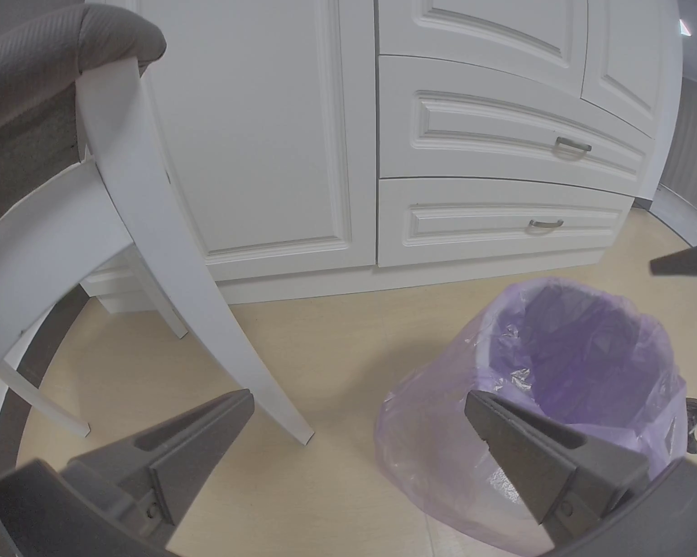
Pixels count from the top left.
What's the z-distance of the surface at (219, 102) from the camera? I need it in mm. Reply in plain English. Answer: About 260 millimetres from the camera.
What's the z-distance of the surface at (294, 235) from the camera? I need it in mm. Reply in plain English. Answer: About 420 millimetres from the camera.
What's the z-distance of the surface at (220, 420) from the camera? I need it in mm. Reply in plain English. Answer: About 69 millimetres from the camera.
